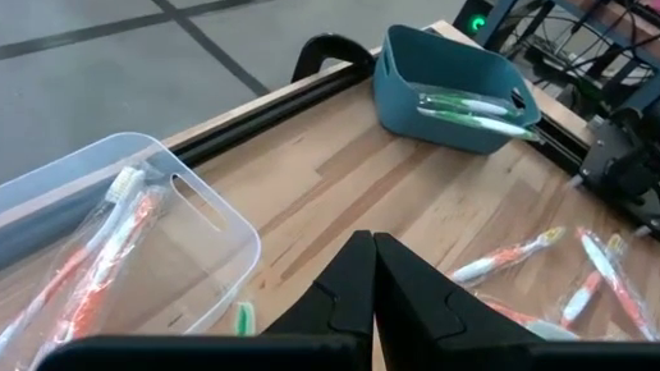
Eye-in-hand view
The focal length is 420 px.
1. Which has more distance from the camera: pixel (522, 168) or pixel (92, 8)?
Between pixel (92, 8) and pixel (522, 168), the greater distance from the camera belongs to pixel (92, 8).
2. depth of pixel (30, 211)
From the look of it, pixel (30, 211) is 28.2 centimetres from the camera.
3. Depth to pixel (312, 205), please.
The picture puts pixel (312, 205) at a depth of 42.0 centimetres.
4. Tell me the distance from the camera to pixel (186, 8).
The depth of pixel (186, 8) is 208.8 centimetres.
